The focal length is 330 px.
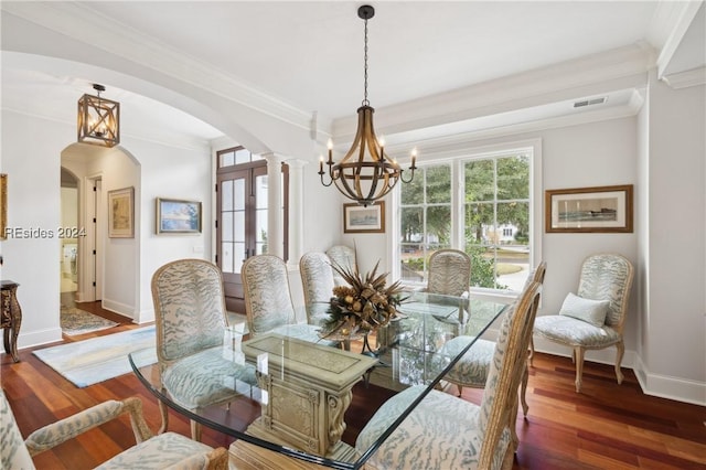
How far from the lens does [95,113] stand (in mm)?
2795

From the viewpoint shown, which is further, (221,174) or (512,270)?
(221,174)

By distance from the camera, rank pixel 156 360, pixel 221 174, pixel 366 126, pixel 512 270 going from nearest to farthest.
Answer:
pixel 156 360 < pixel 366 126 < pixel 512 270 < pixel 221 174

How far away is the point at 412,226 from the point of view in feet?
14.8

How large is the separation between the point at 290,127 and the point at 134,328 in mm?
3437

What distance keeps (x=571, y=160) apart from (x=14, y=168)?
6.03m

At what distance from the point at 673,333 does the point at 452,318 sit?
173cm

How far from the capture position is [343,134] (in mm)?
4234

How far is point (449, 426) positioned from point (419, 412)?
148mm

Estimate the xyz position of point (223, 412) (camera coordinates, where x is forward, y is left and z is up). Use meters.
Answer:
(1.35, 0.53, -0.73)

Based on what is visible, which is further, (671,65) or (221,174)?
(221,174)

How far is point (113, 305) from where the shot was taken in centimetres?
531

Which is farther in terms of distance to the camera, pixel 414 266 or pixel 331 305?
pixel 414 266

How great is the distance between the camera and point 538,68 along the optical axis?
2.96 metres

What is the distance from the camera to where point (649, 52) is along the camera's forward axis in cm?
257

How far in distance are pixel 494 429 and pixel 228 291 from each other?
16.0 feet

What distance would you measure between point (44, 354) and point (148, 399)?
1.82 m

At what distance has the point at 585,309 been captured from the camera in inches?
118

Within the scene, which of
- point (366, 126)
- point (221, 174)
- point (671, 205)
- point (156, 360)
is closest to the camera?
point (156, 360)

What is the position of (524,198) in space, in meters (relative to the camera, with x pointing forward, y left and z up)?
(3.74, -1.95, 0.42)

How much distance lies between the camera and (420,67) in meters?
2.91

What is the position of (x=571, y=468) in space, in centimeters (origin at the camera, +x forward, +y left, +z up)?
(183, -122, -130)

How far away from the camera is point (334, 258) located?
14.3ft
